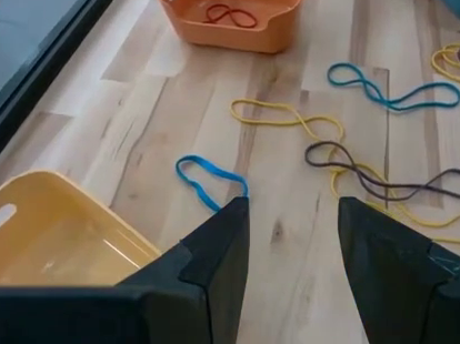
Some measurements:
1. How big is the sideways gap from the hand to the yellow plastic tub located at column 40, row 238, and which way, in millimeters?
Left: 186 millimetres.
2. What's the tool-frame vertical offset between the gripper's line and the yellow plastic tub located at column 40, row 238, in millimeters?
Down: 108 millimetres.
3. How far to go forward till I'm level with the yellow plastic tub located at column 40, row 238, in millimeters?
Roughly 144 millimetres.
